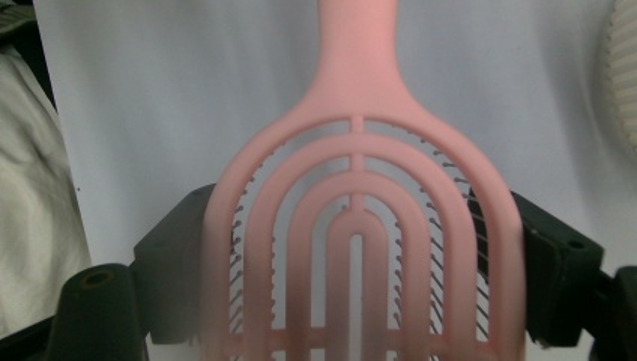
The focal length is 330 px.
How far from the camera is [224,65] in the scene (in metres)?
0.190

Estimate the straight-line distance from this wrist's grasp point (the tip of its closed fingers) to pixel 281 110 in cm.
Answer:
9.5

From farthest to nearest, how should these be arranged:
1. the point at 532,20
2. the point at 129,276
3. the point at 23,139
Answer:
the point at 23,139, the point at 532,20, the point at 129,276

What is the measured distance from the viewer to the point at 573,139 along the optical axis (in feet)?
0.601

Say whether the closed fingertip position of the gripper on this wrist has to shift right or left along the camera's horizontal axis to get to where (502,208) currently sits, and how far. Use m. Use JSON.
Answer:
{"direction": "right", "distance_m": 0.031}

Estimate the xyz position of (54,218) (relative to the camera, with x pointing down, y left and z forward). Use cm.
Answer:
(3.1, 20.6, 25.4)

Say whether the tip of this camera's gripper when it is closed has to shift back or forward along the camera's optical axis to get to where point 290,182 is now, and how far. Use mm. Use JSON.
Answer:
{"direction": "back", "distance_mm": 41}

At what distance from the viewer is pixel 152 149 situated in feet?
0.636

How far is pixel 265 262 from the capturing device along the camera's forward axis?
70 mm

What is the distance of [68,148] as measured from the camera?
0.195m

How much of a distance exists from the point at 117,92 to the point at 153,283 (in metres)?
0.172

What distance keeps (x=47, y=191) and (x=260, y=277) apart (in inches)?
10.87

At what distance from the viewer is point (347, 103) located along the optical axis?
7.0cm

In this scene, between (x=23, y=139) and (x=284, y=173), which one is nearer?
(x=284, y=173)

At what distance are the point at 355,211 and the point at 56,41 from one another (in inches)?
8.83

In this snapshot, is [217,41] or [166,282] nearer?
[166,282]

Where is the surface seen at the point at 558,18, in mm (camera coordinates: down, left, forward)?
(-90, -134, 181)

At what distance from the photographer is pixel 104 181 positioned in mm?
196

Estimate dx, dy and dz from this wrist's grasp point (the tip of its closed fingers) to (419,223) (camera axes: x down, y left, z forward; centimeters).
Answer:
(0.3, -1.2, -4.5)

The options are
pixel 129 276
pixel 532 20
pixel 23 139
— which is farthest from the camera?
pixel 23 139

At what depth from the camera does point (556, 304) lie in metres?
0.063

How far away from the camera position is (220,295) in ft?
0.235

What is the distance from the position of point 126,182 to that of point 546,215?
0.206 metres

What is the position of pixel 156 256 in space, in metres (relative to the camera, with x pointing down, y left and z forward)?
(0.015, 0.031, 0.063)

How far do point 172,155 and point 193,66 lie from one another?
0.176ft

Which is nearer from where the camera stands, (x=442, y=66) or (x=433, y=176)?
(x=433, y=176)

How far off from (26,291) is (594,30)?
407 millimetres
